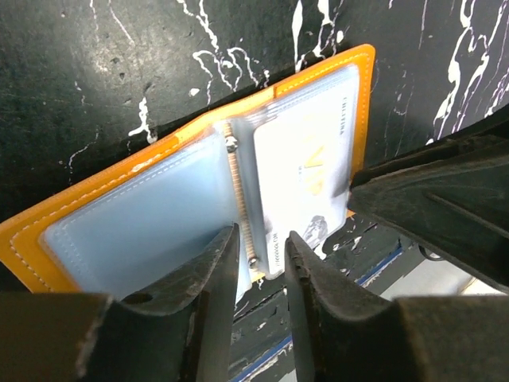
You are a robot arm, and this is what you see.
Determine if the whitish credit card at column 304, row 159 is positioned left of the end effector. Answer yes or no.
no
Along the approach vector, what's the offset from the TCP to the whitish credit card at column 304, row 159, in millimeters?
around 24 mm
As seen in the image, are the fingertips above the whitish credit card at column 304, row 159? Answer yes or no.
no
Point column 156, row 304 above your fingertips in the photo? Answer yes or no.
no
